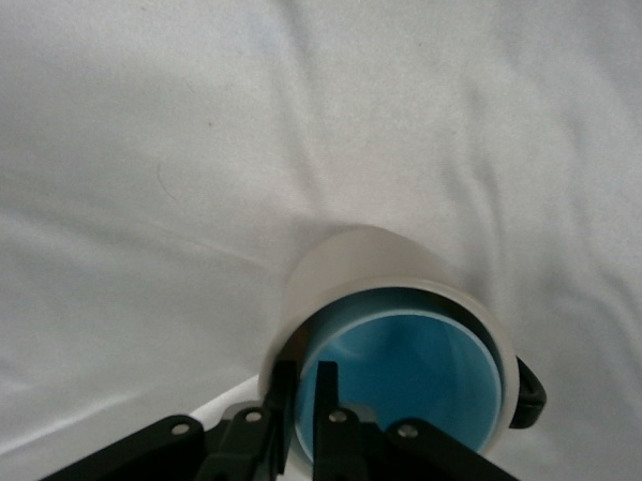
How far does the mug at 360,261 lie from the point of view of this shot? A rough figure will do.
=> 7 inches.
Need depth of the point at 180,381 from the camera. A rough figure will do.
=> 9 inches.
What's the camera's distance to the blue cup at 414,376? A rough figure will do.
=> 8 inches.
depth from camera for the point at 118,219
A rough figure will do.
=> 8 inches.
Along the viewing direction, how far away is the point at 215,200? A rough figure will do.
=> 8 inches.
Report the depth value at the point at 183,19. A rough figure will do.
=> 8 inches.
How far does the camera sit from the point at 516,98? A rough figure will do.
=> 8 inches.
